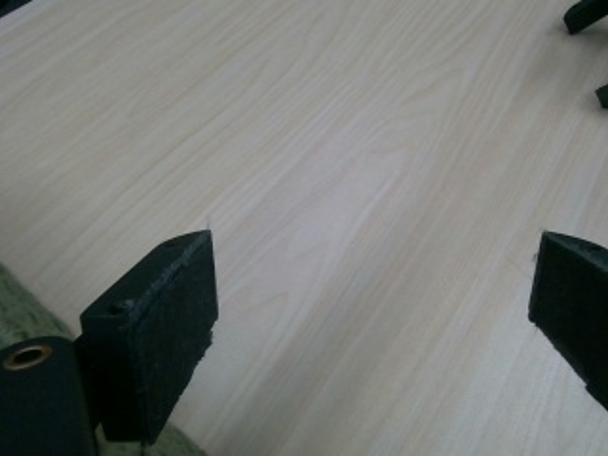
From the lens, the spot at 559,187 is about 0.28m away.
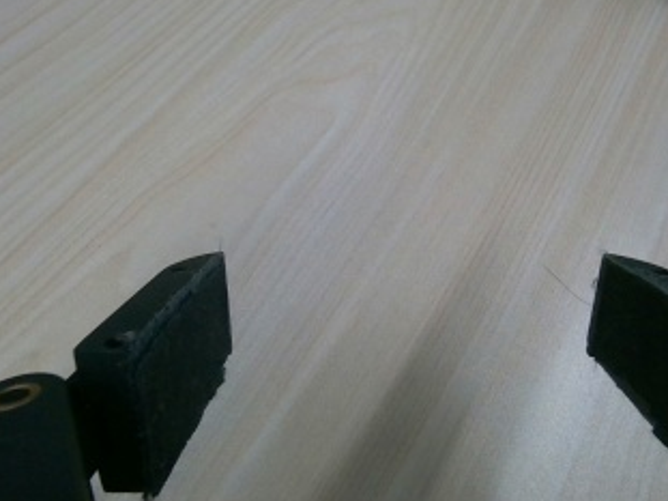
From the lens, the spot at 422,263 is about 0.15m away.
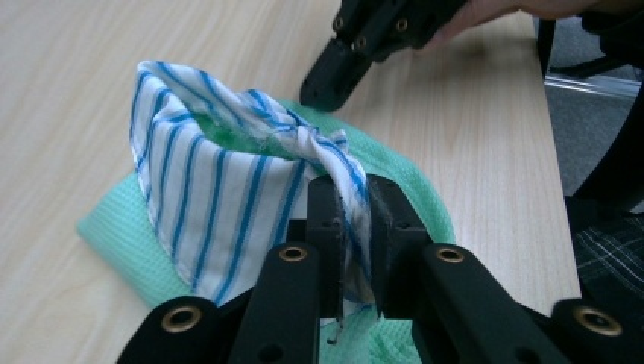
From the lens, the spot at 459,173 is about 0.20m away.
